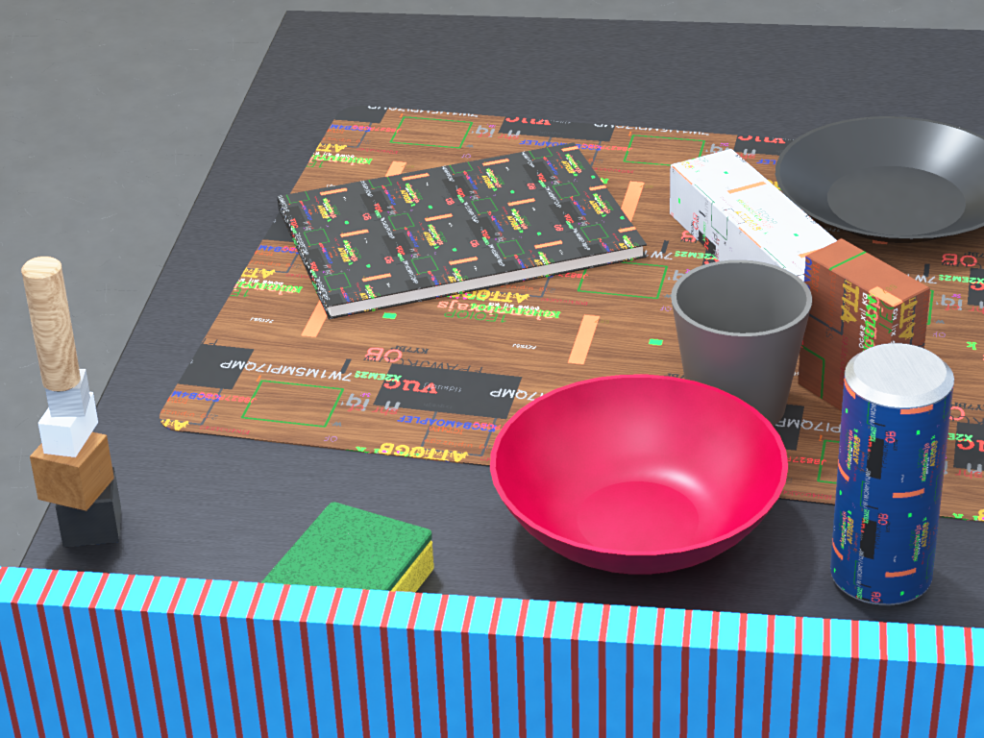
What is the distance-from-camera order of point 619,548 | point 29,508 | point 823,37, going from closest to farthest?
point 619,548, point 823,37, point 29,508

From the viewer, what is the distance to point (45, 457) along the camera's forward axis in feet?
3.758

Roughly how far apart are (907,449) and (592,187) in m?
0.455

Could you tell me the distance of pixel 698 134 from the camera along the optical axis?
1535mm

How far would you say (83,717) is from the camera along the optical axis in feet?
2.774

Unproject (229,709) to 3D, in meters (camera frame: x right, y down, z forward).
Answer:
(-0.101, 0.131, 0.832)

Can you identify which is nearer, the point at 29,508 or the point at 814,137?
the point at 814,137

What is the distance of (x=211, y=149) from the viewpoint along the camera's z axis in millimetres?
2934

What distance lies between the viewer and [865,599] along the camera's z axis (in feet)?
3.653

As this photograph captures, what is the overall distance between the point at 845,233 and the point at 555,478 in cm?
33.3

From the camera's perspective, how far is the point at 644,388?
121.5cm

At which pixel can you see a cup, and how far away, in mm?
(742, 310), 1263 mm

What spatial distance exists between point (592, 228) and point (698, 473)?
267 millimetres

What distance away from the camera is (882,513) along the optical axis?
1079 mm

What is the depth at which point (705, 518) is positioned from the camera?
1173 mm

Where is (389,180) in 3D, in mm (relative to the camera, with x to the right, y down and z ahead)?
(-70, -129, 1475)

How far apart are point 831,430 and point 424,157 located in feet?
1.357

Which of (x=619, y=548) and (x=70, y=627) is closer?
(x=70, y=627)
